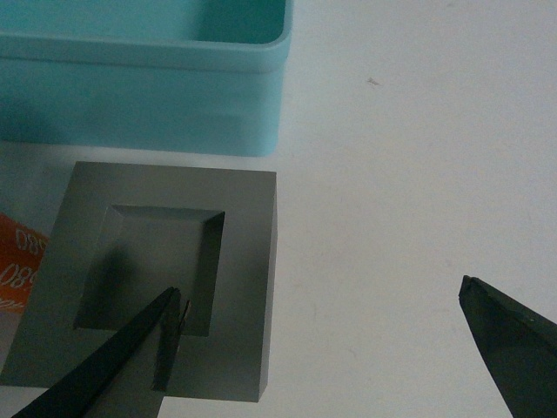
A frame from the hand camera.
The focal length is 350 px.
Prompt: Along the viewing direction, how far away is the spot at pixel x=5, y=146?
Response: 25.4 cm, roughly.

Prompt: Now determine: the spot at pixel x=324, y=283 or the spot at pixel x=496, y=42, which is farther from the camera?
Response: The spot at pixel x=496, y=42 is more distant.

Prompt: Depth reading at the spot at pixel x=455, y=224?
Response: Maybe 23.1 cm.

Prompt: In terms of depth, which comes first from the camera: the spot at pixel x=69, y=246 or the spot at pixel x=315, y=363?
Response: Going with the spot at pixel x=69, y=246.

